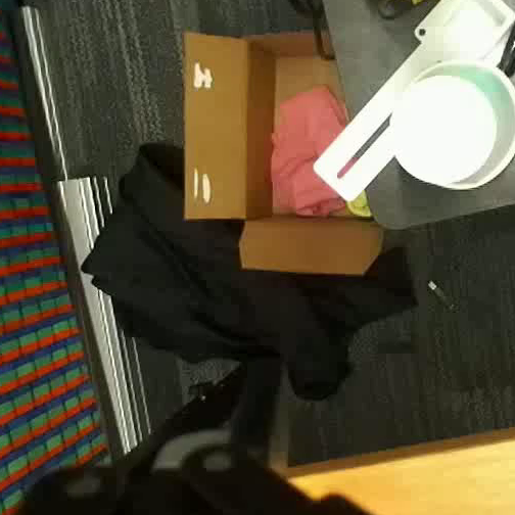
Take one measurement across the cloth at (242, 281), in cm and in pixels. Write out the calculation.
True size ≈ 48.2 cm
Edge pixels: (109, 220), (353, 333)
Size in the image = √((353 - 109)² + (333 - 220)²) = 269 px
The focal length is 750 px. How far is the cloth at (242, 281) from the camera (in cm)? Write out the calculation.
Depth = focal length · true size / size in the image = 750 · 48.2 / 269 = 134.4 cm
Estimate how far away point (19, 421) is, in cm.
115.2
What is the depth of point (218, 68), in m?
1.175
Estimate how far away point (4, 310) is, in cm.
116.0
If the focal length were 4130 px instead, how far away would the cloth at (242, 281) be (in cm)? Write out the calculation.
Depth = focal length · true size / size in the image = 4130 · 48.2 / 269 = 740.0 cm
